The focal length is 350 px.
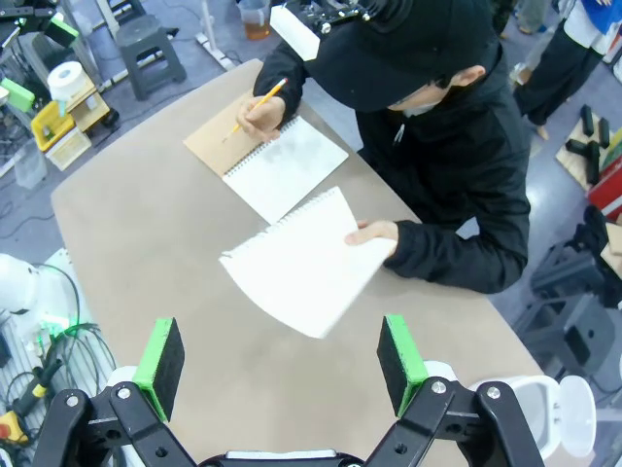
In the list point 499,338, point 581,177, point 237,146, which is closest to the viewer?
point 499,338

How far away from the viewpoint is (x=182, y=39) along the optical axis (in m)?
2.005

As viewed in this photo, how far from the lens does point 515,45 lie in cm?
210.1

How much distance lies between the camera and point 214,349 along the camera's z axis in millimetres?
551

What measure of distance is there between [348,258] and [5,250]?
81.66 inches

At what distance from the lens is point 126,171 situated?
67.1 cm

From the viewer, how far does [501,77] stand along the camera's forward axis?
0.454 m

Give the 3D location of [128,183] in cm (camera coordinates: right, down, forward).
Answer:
(-37.8, -12.1, 66.1)

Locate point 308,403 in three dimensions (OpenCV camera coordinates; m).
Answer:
(-0.004, 0.255, 0.522)

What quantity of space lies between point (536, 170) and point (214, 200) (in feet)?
6.132

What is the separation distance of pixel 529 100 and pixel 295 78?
60.23 inches

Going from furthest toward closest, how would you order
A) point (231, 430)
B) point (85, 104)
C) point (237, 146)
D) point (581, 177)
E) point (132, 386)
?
point (581, 177) → point (85, 104) → point (237, 146) → point (231, 430) → point (132, 386)

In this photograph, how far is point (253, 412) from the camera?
1.694 feet

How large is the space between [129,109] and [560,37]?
2303mm

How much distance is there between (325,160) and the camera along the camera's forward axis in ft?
2.211

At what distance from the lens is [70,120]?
59.36 inches

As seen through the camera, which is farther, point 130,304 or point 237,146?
point 237,146

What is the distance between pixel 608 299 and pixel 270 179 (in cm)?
137.7

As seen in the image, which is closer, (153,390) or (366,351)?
(153,390)

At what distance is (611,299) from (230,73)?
1553 mm

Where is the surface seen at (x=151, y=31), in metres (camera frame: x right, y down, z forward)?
(-0.857, -1.126, 1.523)

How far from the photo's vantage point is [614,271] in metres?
1.012

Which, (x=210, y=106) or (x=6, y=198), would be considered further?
(x=6, y=198)
